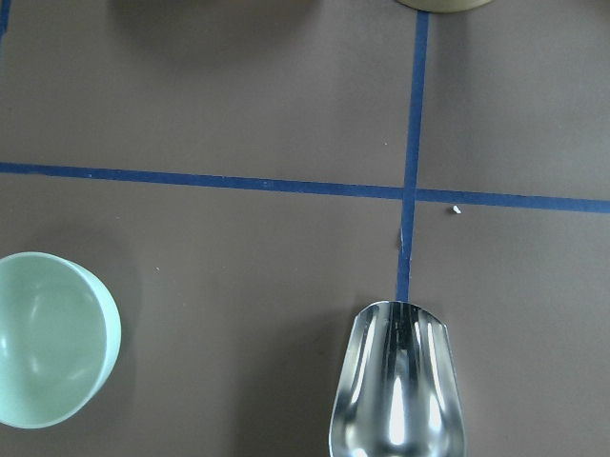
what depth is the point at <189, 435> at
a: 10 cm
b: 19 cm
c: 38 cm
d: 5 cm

c

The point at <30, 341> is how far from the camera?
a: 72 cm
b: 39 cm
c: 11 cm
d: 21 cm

b

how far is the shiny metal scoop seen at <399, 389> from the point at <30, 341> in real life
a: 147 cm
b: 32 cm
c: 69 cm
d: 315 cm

b

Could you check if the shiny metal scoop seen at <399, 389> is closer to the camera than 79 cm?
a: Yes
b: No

a

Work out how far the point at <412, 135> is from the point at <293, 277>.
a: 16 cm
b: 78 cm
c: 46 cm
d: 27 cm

a

